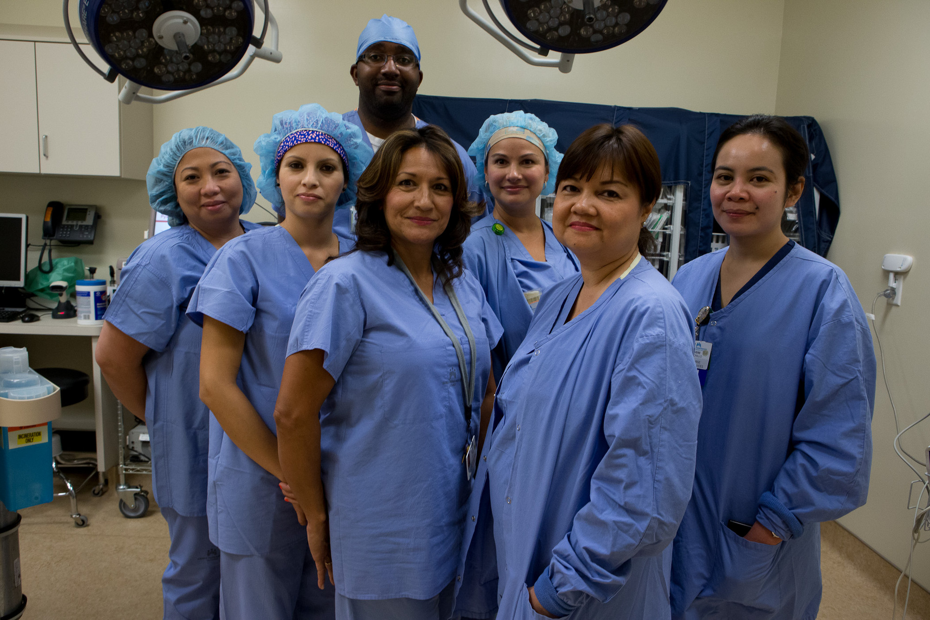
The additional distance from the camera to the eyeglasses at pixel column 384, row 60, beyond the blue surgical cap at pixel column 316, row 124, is 44 cm.
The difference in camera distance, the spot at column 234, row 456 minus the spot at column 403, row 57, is -53 cm.
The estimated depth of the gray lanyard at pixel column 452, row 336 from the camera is 123 cm.
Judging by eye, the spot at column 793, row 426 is 125 cm from the camera.
